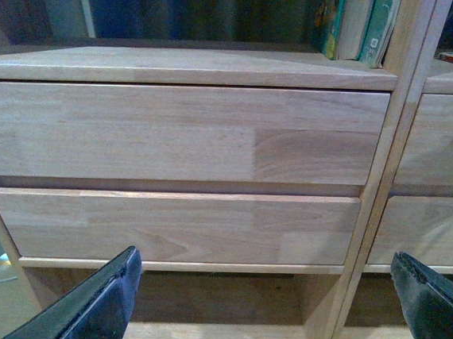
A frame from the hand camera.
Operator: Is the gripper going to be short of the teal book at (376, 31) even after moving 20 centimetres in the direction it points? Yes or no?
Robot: yes
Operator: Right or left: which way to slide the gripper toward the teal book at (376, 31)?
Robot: right
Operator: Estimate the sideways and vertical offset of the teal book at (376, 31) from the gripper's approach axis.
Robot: 17.2 centimetres to the right, then 5.0 centimetres up
